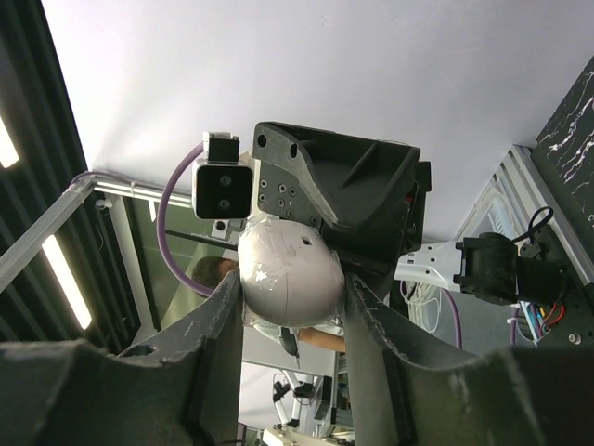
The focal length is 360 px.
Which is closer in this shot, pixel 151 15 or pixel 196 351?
pixel 196 351

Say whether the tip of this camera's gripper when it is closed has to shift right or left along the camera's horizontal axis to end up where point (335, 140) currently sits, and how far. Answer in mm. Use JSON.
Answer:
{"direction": "right", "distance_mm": 22}

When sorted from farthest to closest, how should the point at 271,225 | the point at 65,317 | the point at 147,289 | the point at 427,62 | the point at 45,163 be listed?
1. the point at 147,289
2. the point at 65,317
3. the point at 45,163
4. the point at 427,62
5. the point at 271,225

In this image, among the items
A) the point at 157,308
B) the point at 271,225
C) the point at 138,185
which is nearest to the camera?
the point at 271,225

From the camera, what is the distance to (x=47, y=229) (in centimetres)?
79.1

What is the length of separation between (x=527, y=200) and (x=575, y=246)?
0.146m

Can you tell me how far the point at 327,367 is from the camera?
234.3 cm

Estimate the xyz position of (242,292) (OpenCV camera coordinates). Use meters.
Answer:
(-0.020, 0.023, 0.128)

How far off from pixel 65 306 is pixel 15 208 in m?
0.961

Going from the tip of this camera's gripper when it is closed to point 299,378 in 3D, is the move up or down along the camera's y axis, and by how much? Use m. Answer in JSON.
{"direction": "down", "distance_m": 1.086}

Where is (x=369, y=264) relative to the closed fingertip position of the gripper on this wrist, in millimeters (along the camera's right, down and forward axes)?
(42, 2, 63)

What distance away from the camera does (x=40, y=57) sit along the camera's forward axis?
1990mm

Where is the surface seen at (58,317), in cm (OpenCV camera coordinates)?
(-187.6, 70.0, 279.0)

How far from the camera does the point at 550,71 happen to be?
1.954ft

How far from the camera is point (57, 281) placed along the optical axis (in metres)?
2.550

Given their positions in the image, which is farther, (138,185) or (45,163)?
(45,163)

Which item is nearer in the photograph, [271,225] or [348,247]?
[271,225]

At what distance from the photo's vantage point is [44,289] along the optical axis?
2.550 metres

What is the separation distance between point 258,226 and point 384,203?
0.055 m

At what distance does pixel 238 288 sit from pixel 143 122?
0.767 metres

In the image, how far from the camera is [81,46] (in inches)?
26.78

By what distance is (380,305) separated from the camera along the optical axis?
0.327ft

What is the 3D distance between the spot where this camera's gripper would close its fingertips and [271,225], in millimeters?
24

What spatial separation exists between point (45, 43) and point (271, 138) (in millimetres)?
2453

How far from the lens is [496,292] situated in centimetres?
46.7

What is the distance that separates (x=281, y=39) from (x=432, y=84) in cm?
27.7

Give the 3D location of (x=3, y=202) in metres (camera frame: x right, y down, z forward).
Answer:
(-1.673, -0.140, 2.021)
